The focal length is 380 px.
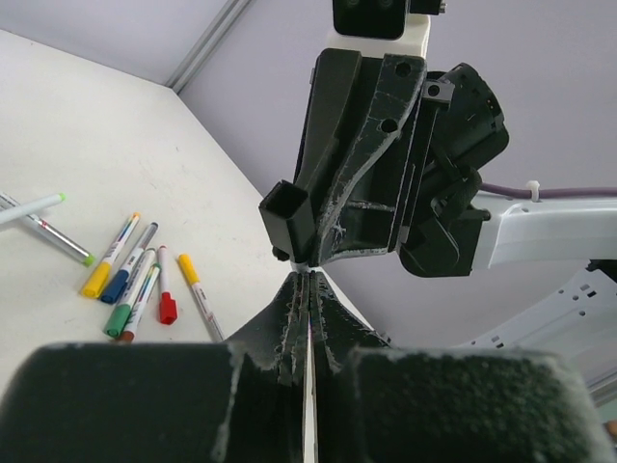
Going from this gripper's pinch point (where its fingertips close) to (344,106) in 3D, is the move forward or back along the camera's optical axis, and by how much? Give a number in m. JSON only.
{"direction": "forward", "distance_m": 0.031}

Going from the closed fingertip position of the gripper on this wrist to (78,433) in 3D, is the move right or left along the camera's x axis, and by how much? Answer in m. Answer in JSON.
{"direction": "left", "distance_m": 0.018}

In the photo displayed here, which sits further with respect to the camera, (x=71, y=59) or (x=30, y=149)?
(x=71, y=59)

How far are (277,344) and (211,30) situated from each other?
87.8cm

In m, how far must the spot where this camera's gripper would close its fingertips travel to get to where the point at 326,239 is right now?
0.02

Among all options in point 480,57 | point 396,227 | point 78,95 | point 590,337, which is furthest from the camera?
point 480,57

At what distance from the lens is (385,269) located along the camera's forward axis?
30.33 inches

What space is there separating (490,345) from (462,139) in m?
0.27

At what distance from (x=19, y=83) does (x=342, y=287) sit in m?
0.62

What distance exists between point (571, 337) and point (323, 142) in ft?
1.20

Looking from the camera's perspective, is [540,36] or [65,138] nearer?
[65,138]

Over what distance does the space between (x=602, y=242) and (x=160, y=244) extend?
449 mm

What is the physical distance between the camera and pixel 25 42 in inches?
20.91

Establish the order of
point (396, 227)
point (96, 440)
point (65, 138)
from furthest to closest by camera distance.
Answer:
point (65, 138)
point (396, 227)
point (96, 440)

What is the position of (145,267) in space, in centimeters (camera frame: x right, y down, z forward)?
(-16.9, 3.3, 38.7)

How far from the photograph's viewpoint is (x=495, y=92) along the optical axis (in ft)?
2.13

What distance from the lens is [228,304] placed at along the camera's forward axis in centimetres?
46.7

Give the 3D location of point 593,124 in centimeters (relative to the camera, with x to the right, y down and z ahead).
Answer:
(46.2, -17.9, 60.7)

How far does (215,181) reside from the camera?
0.67m

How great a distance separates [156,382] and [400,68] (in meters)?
0.19

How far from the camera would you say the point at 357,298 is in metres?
0.80

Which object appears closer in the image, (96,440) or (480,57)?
(96,440)

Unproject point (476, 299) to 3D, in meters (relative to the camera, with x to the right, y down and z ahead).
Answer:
(0.322, 0.123, 0.721)

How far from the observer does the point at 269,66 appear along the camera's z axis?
0.79 meters

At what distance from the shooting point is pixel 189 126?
755 millimetres

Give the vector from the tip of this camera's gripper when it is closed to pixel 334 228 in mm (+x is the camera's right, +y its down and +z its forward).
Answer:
(10, -21, 6)

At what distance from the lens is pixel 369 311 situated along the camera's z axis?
31.16 inches
